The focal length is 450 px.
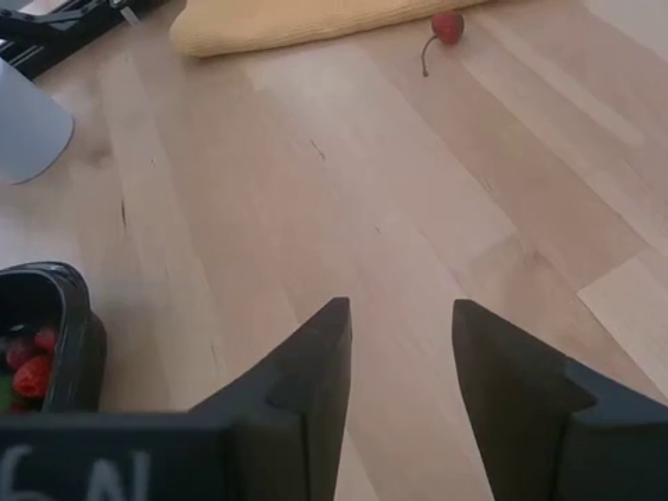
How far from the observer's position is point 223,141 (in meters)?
0.385

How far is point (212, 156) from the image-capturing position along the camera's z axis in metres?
0.381

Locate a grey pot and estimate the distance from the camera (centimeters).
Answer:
(4, 118), 41.4 centimeters

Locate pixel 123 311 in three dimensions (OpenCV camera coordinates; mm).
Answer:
(-152, 44, 337)

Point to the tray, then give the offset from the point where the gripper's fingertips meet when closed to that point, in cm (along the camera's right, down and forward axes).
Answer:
(4,334), offset (-25.8, 4.3, 23.5)

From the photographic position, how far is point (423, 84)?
1.103 ft

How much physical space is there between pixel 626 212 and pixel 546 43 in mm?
148

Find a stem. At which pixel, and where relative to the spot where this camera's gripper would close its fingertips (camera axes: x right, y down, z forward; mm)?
(423,57), offset (53, -170, 241)

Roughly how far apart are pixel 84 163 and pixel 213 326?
0.247 m

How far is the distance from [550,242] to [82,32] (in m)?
0.567

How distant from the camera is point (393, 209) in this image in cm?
29.5

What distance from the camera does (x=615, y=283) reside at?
0.225 metres

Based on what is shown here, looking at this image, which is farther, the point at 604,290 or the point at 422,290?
the point at 422,290

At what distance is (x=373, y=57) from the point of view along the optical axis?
1.211 feet

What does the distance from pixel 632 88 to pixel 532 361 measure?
283mm

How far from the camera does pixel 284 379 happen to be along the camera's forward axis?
0.218 ft

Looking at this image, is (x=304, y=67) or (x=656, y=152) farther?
(x=304, y=67)

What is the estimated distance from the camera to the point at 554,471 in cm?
6.1

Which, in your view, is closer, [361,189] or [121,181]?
[361,189]

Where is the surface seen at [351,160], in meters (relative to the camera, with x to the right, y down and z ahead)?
(0.013, -0.065, 0.326)
